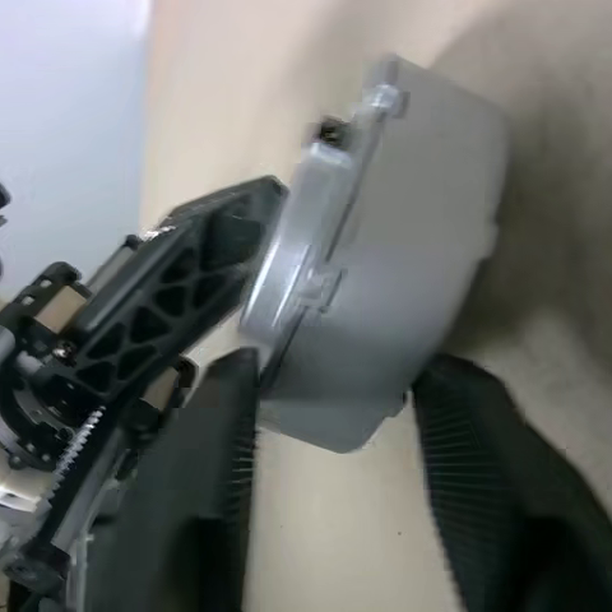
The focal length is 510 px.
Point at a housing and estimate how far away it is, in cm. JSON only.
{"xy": [408, 242], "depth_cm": 7.7}
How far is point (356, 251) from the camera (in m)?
0.08
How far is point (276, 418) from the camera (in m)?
0.09
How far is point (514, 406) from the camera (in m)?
0.07
